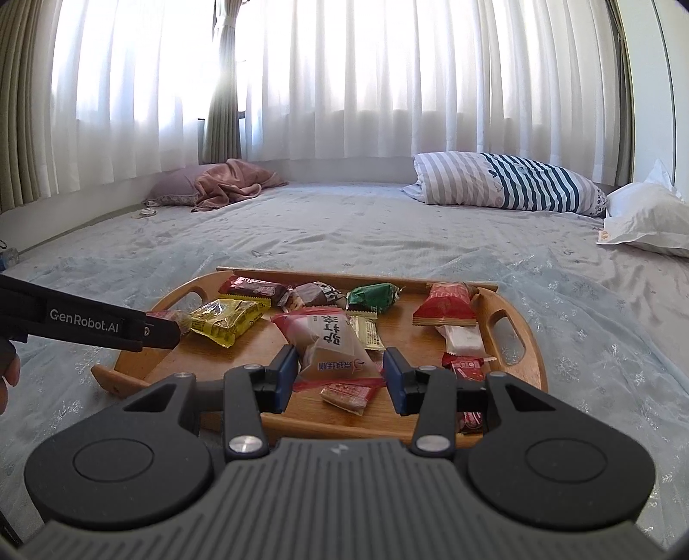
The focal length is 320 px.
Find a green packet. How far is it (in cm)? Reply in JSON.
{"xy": [377, 298], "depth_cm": 34.5}
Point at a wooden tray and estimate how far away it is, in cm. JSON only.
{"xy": [123, 380], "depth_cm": 20.5}
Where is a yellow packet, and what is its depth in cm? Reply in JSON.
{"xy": [221, 319], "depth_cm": 30.6}
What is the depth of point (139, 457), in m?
0.045
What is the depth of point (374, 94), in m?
1.506
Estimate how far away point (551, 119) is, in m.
1.302
